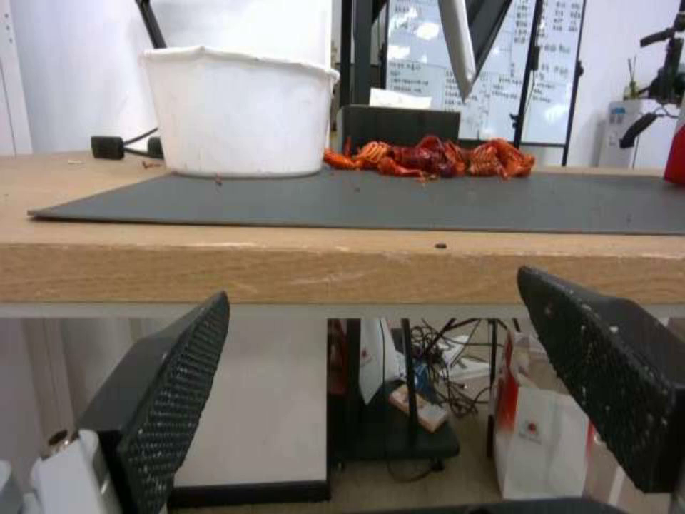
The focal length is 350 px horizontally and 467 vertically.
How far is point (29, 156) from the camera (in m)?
0.541
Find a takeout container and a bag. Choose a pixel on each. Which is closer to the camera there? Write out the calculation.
Takeout container: at (241, 115), depth ≈ 33.6 cm
Bag: at (543, 430), depth ≈ 96.7 cm
Comparison: 33.6 < 96.7
Answer: takeout container
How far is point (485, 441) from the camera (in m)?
1.231
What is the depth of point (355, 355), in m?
1.076
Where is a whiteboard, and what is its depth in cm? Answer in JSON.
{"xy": [419, 70], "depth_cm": 237.4}
